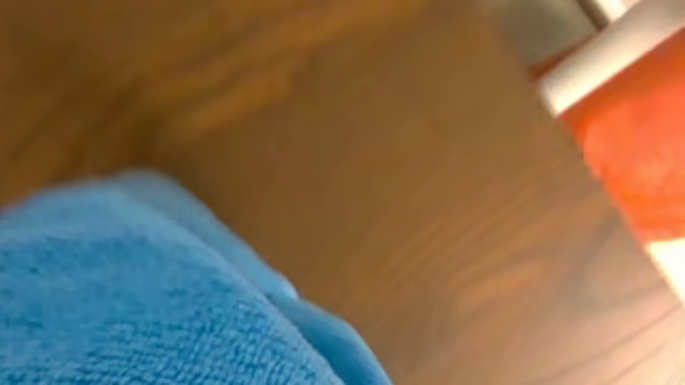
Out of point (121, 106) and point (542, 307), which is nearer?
point (121, 106)

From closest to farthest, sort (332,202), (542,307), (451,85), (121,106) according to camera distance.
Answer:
1. (121,106)
2. (332,202)
3. (542,307)
4. (451,85)

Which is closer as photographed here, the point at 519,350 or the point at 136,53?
the point at 136,53

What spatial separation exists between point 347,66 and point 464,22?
0.108 meters

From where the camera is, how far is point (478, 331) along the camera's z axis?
416 mm

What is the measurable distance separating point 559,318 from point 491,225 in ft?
0.243

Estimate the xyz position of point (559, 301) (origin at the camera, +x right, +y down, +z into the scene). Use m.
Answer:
(0.141, 0.071, 0.448)

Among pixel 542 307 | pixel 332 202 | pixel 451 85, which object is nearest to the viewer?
pixel 332 202

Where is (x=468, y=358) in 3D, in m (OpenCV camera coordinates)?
(0.075, 0.099, 0.405)

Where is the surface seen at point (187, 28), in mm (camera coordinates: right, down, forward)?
(-92, -96, 411)

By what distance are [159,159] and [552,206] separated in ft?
0.871

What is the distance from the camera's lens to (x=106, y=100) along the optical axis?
37.3 cm

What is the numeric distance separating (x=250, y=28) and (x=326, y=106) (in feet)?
0.218

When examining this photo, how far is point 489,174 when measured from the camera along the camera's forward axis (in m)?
0.464

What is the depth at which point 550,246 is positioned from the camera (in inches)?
18.23

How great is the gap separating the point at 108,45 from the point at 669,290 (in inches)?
16.05

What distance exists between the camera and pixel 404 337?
0.393 m

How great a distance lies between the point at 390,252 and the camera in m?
0.410

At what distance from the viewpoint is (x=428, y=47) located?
48.3cm

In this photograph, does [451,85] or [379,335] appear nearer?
[379,335]

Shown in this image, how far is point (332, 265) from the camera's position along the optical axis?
0.392 m

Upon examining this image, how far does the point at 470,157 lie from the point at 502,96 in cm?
6.1

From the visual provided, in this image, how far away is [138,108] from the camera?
0.379 meters
